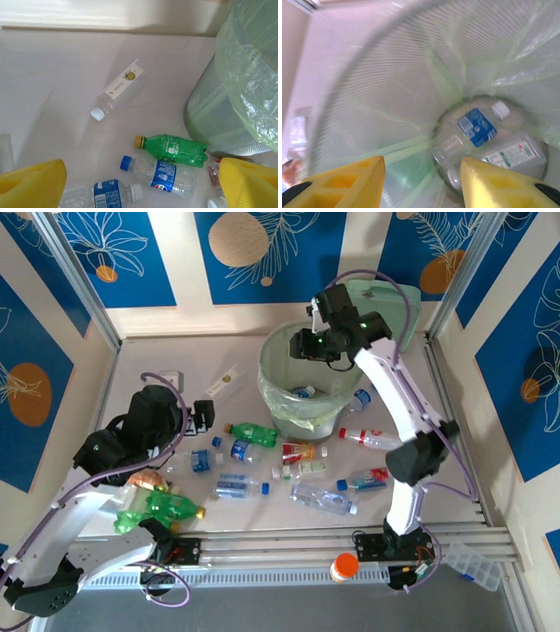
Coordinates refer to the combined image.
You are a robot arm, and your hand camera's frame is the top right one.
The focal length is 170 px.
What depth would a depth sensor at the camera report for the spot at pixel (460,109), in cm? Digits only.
37.2
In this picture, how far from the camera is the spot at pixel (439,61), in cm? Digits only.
17.6
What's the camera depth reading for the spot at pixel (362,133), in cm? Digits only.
17.7
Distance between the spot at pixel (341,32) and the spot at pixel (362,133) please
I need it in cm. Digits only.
50.7
